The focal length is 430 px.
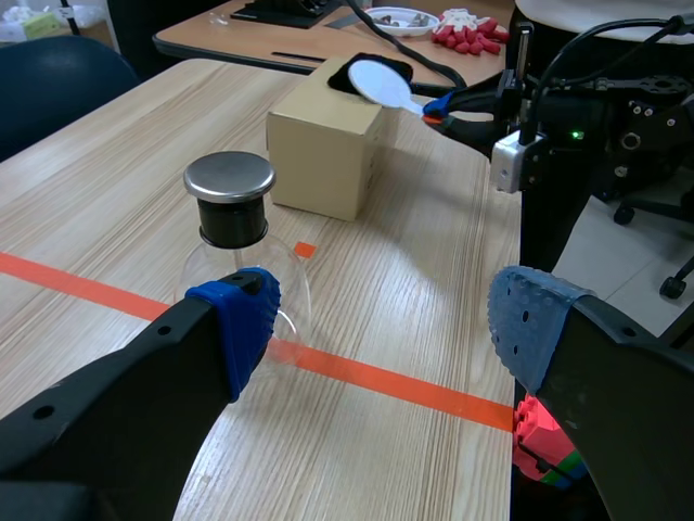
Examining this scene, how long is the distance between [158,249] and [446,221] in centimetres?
29.3

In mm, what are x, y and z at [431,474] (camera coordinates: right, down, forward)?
(52, 132, 272)

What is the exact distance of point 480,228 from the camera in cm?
45.7

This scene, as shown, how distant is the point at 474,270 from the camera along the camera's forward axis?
40.9cm

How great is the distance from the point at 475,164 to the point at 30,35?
222.3 centimetres

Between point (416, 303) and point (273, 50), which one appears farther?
point (273, 50)

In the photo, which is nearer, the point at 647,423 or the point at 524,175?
the point at 647,423

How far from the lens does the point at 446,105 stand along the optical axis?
0.41m

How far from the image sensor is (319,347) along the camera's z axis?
336mm

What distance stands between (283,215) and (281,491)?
0.898ft

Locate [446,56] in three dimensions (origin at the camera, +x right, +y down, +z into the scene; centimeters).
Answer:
(18.4, -40.9, 81.6)

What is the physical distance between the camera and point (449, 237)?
44.3cm

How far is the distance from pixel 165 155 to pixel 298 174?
200mm

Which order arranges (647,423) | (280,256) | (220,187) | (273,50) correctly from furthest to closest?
(273,50)
(280,256)
(220,187)
(647,423)

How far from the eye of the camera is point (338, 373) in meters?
0.32

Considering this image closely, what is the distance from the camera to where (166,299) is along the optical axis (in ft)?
1.19

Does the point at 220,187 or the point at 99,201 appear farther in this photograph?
the point at 99,201

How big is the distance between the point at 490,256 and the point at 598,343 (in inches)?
13.66

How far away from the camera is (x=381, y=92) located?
423mm

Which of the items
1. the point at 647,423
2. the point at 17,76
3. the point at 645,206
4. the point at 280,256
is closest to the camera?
the point at 647,423

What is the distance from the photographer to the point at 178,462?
9.0 centimetres

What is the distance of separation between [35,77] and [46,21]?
1705mm

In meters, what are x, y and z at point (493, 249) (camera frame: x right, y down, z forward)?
(0.146, -0.021, 0.434)
